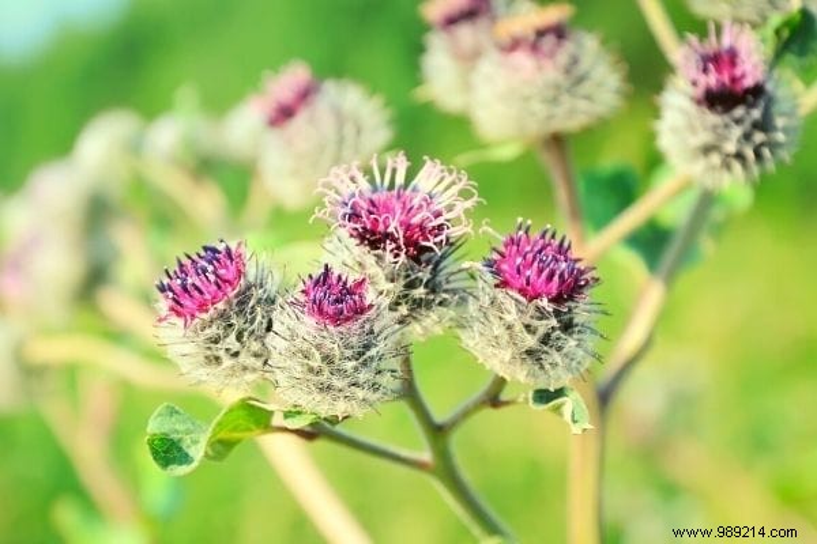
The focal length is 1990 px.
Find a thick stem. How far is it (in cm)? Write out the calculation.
Pixel: (651, 299)
Edge pixels: (602, 408), (708, 193)
Span in the image = √((708 − 602)² + (408 − 193)²) = 240 px
Real span ≈ 4.7 cm
Distance from the camera = focal length × real span / span in the image = 1990 × 4.7 / 240 = 39.0 cm
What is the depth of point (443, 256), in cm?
33.6
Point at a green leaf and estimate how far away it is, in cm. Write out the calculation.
Pixel: (199, 438)
Edge pixels: (149, 448), (271, 416)
Span in the image = √((271 − 149)² + (448 − 416)²) = 126 px
Real span ≈ 2.1 cm
Distance from the camera = focal length × real span / span in the image = 1990 × 2.1 / 126 = 33.2 cm
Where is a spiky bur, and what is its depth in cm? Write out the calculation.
Pixel: (402, 234)
Edge pixels: (356, 165), (450, 317)
Span in the image = √((450 − 356)² + (317 − 165)²) = 179 px
Real span ≈ 3.0 cm
Distance from the camera = focal length × real span / span in the image = 1990 × 3.0 / 179 = 33.4 cm
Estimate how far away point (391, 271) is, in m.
0.332
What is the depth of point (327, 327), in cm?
32.2
